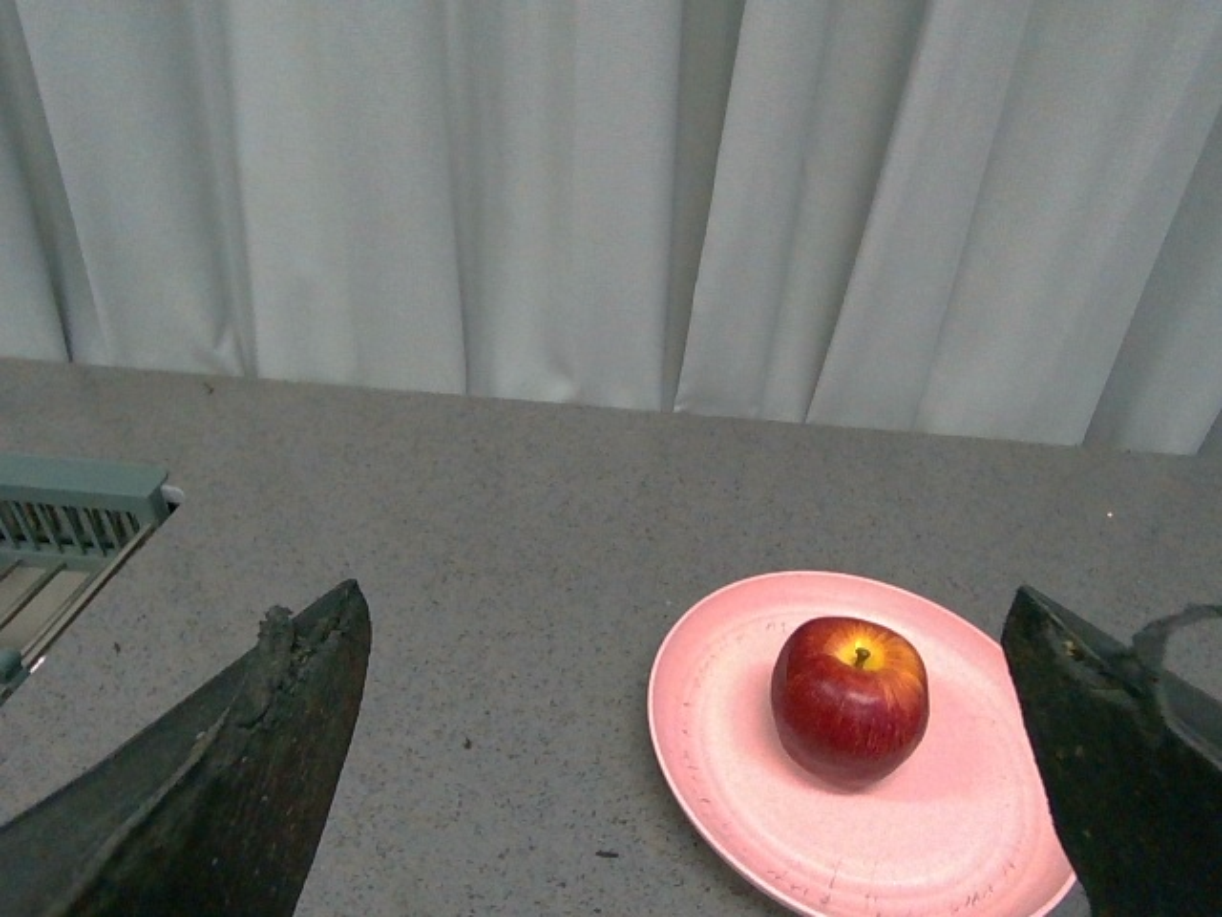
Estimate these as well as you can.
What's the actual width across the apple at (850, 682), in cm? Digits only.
7.3
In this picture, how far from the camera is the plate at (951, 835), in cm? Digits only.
37.2
